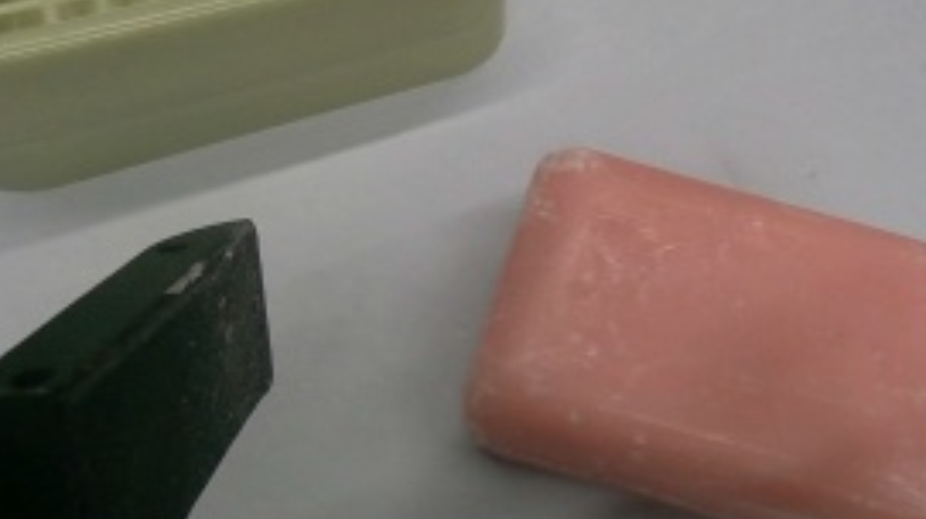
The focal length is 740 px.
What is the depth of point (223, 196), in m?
0.151
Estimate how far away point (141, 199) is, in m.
0.148
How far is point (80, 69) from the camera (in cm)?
13.1
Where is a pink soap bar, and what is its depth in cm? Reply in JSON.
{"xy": [709, 356], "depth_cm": 11.2}
